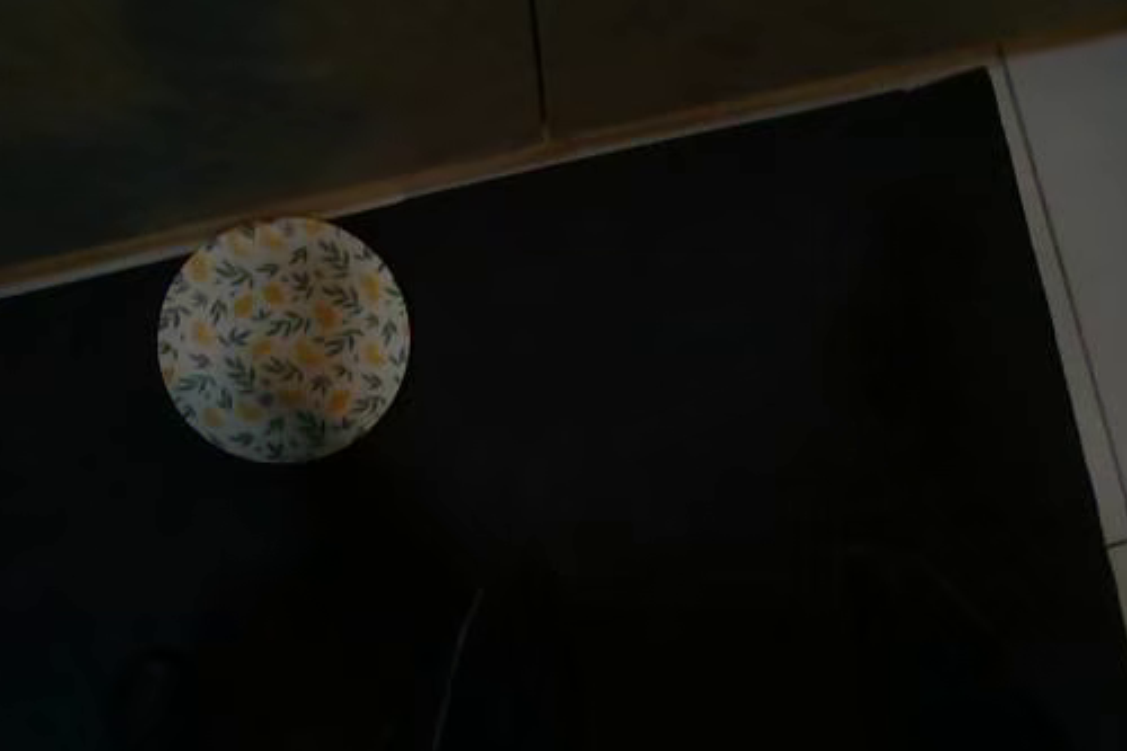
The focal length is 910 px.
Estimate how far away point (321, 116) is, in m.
0.53
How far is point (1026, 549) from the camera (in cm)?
71.3
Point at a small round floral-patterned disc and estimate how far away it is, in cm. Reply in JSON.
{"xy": [282, 316], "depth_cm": 70.0}
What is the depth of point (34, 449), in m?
0.69
